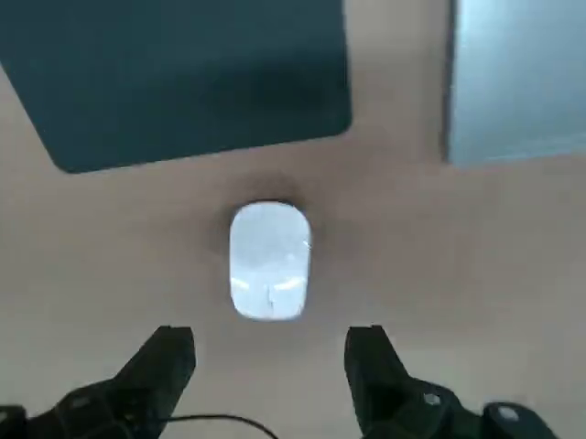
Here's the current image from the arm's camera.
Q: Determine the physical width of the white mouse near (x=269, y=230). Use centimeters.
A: 5.6 cm
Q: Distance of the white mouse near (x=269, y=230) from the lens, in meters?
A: 0.247 m
